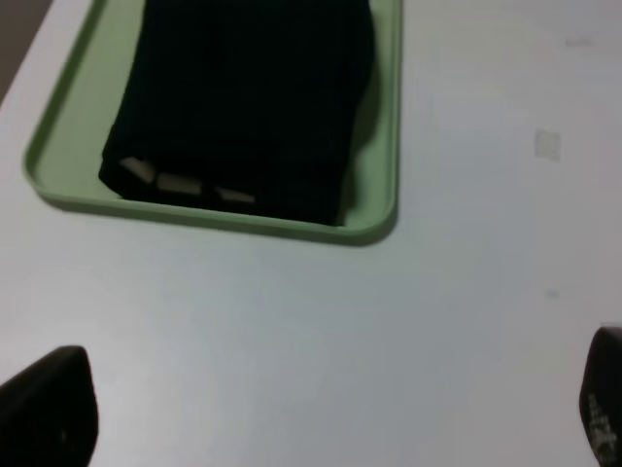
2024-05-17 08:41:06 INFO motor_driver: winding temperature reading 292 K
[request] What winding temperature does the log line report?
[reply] 292 K
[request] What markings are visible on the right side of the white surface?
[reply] There are a few faint greyish marks, one of which is roughly square.
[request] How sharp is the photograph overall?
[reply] The photograph is somewhat soft and blurry rather than crisp.
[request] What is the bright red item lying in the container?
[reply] The item in the container is not bright red; it is a black, fabric-like item.
[request] Checking: how far is the tray seen at x=379, y=186 from the point seen at x=244, y=97? Use mm.
[reply] 117
